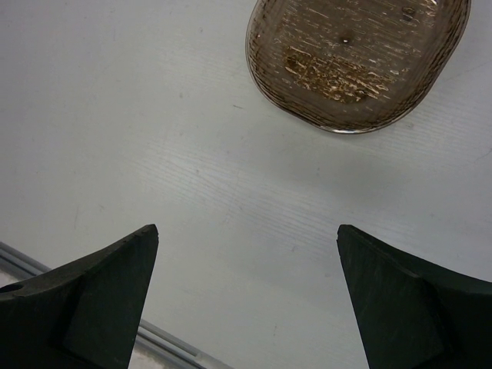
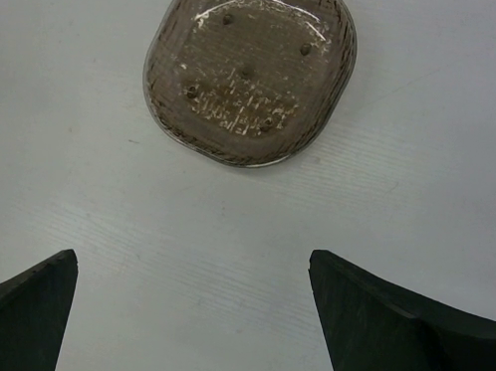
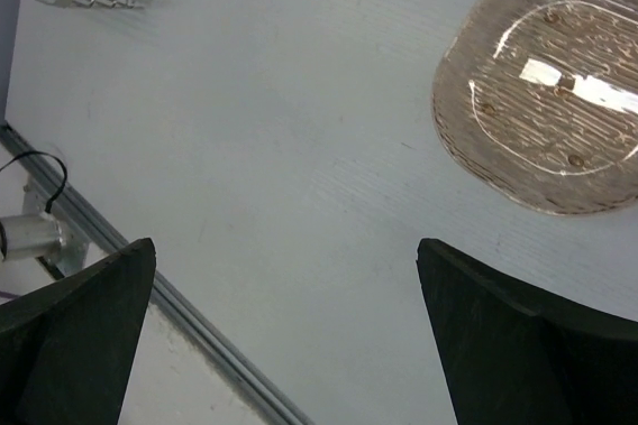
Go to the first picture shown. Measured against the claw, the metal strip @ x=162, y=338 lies left.
